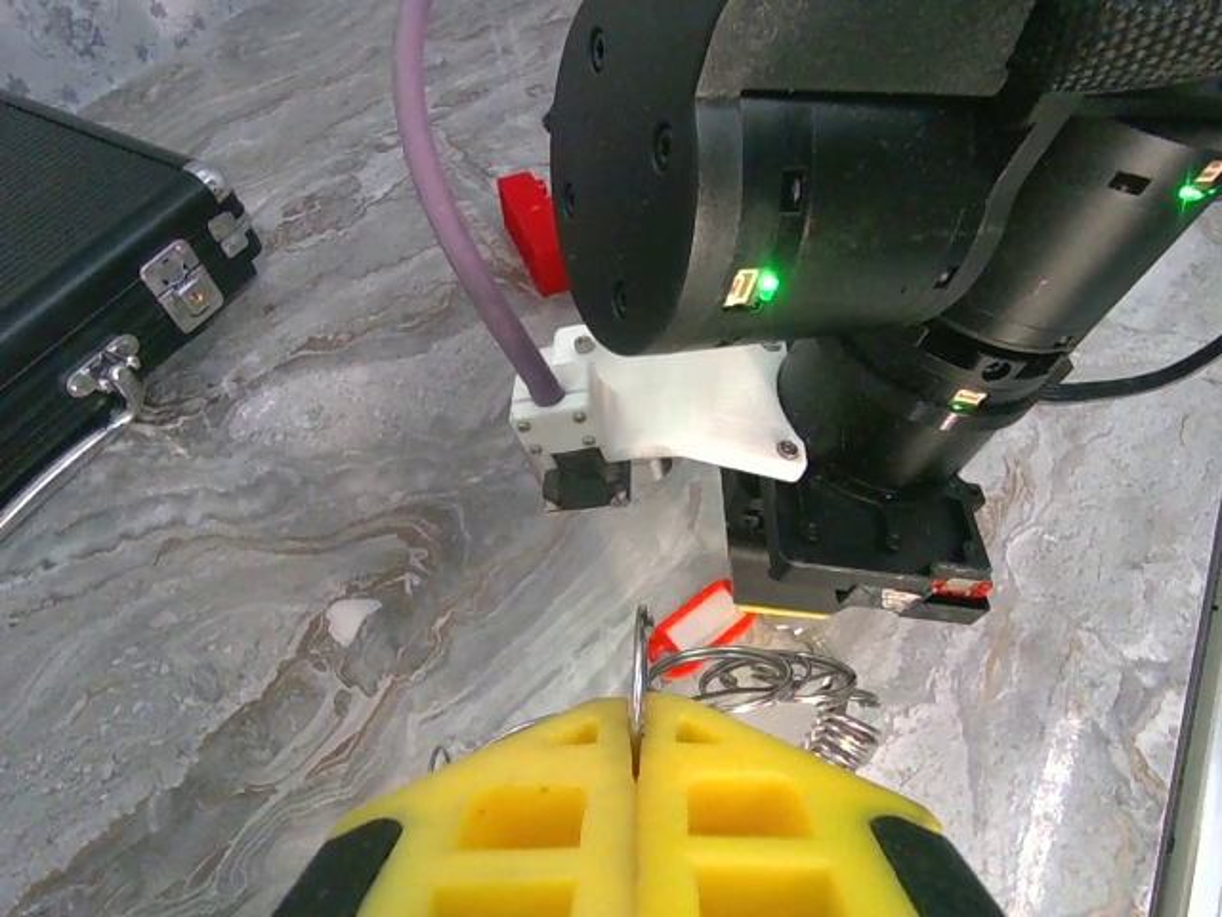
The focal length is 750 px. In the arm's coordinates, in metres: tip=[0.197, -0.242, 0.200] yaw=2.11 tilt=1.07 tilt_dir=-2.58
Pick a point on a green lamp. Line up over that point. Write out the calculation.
Green lamp: at (768, 285)
Going straight down, the gripper lands at: (648, 896)
Offset right in the image ≈ 0.021 m
Offset up in the image ≈ 0.061 m
Image right, in the arm's axes = (cos(yaw), sin(yaw)) = (cos(2.11), sin(2.11)) = (-0.513, 0.858)
Image up, in the arm's axes = (-sin(yaw), cos(yaw)) = (-0.858, -0.513)
Move = offset right * image right + offset up * image up = 0.021 * (-0.513, 0.858) + 0.061 * (-0.858, -0.513) = (-0.063, -0.013) m
Target = tip + move = (0.197, -0.242) + (-0.063, -0.013) = (0.134, -0.255) m
Length of the move = sqrt((-0.063)^2 + (-0.013)^2) = 0.064 m
Lined up to begin with (within 0.02 m)? 0.064 >= 0.02, so no
